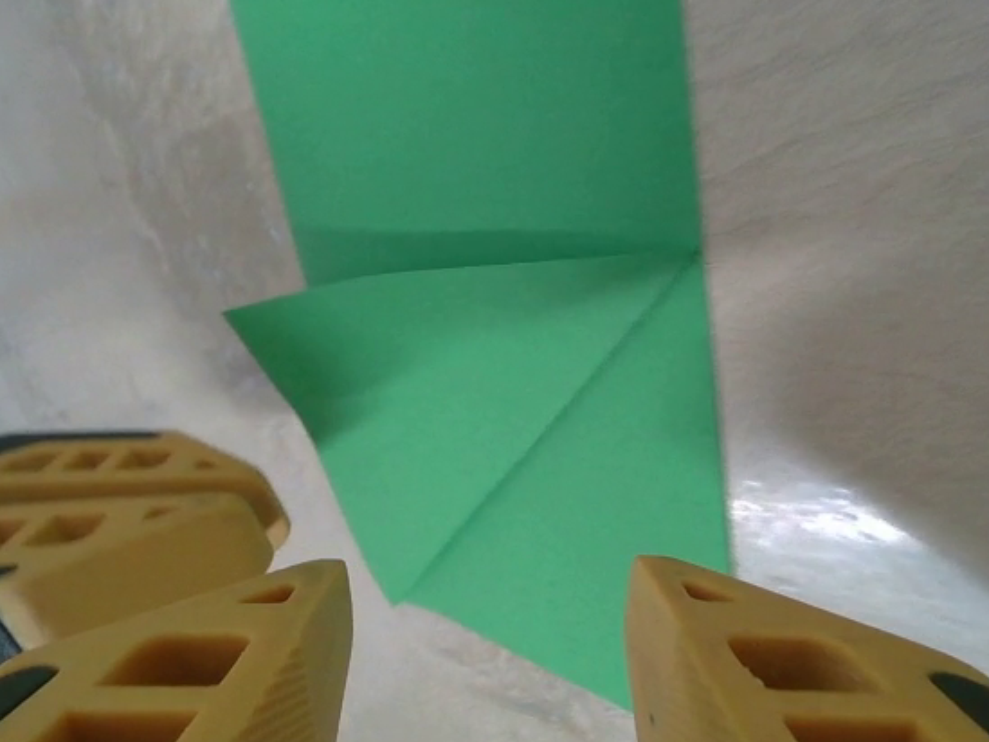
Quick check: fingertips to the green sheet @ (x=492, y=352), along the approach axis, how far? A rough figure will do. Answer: Approx. 0.05 m.
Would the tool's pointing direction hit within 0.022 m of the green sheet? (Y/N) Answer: Y.
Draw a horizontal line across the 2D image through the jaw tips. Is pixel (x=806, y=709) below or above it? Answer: Below.
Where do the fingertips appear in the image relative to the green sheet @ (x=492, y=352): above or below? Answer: Below.
